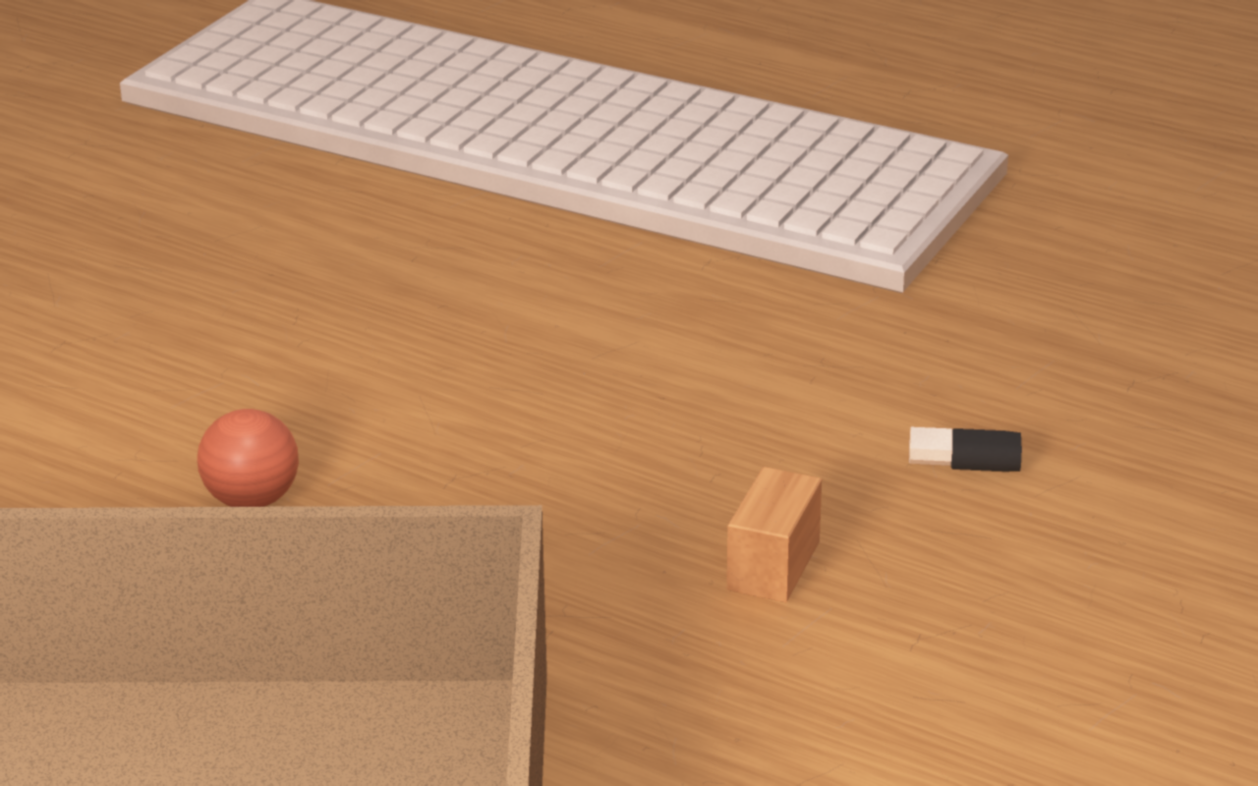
need distance the block at column 773, row 534 to the plug at column 966, row 448
12.1 cm.
Which object lies further away from the lens, the keyboard at column 580, row 137 or the block at column 773, row 534?
The keyboard.
depth from camera for the ball at column 248, row 459
103.1 cm.
Is the plug at column 966, row 448 less than 70 cm away from where the picture was taken? True or false?
False.
Tell me the distance from the viewpoint to point column 435, row 245.
123.9 cm.
